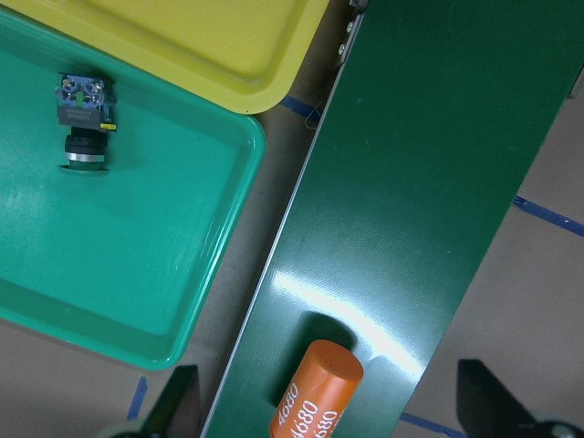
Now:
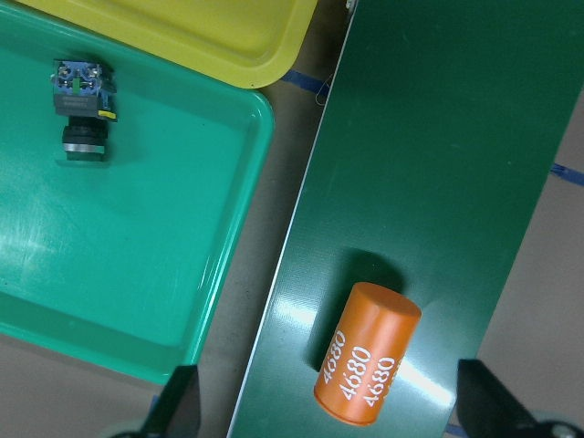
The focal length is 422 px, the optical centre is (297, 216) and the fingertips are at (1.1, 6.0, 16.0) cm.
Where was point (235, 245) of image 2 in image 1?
[224, 251]
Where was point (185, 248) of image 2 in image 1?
[177, 249]
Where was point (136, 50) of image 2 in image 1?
[138, 69]
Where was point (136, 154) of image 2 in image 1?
[134, 161]
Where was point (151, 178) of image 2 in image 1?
[147, 184]
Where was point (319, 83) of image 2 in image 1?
[310, 108]
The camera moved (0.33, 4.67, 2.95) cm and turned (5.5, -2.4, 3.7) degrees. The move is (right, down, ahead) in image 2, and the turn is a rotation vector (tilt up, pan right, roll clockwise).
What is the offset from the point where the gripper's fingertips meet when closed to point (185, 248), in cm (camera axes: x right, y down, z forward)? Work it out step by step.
Match in image 1: (177, 249)
Lens distortion: small
Corrected for the turn = (177, 249) rotated by (-5.5, 2.4, -3.7) degrees = (198, 297)
Shift in y = 297 − 248 = 49 px
Pixels from centre = 297 − 216 = 81 px
Depth = (focal length × move down − pixels from centre × move ahead) ÷ shift = (422 × 4.67 − 81 × 2.95) ÷ 49 = (1970.74 − 238.95) ÷ 49 = 1731.79 ÷ 49 = 35.3 cm
Right of the camera = (x − centre x) × depth ÷ focal length = (185 − 297) × 35.3 ÷ 422 = -9.4 cm
Down from the camera = (y − centre y) × depth ÷ focal length = (248 − 216) × 35.3 ÷ 422 = 2.7 cm
Offset = (right, down, depth) − fingertips = (-9.4, 2.7, 35.3) − (1.1, 6.0, 16.0) = (-10.5, -3.3, 19.3) cm
Between the fingers? no
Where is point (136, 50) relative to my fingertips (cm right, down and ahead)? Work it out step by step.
Match in image 1: (138, 69)
Lens distortion: small
Corrected for the turn = (138, 69) rotated by (-5.5, 2.4, -3.7) degrees = (154, 124)
Shift in y = 124 − 50 = 74 px
Pixels from centre = 124 − 216 = -92 px
Depth = (focal length × move down − pixels from centre × move ahead) ÷ shift = (422 × 4.67 − (-92) × 2.95) ÷ 74 = (1970.74 − (-271.4)) ÷ 74 = 2242.14 ÷ 74 = 30.3 cm
Right of the camera = (x − centre x) × depth ÷ focal length = (136 − 297) × 30.3 ÷ 422 = -11.6 cm
Down from the camera = (y − centre y) × depth ÷ focal length = (50 − 216) × 30.3 ÷ 422 = -11.9 cm
Offset = (right, down, depth) − fingertips = (-11.6, -11.9, 30.3) − (1.1, 6.0, 16.0) = (-12.7, -17.9, 14.3) cm
Between the fingers? no
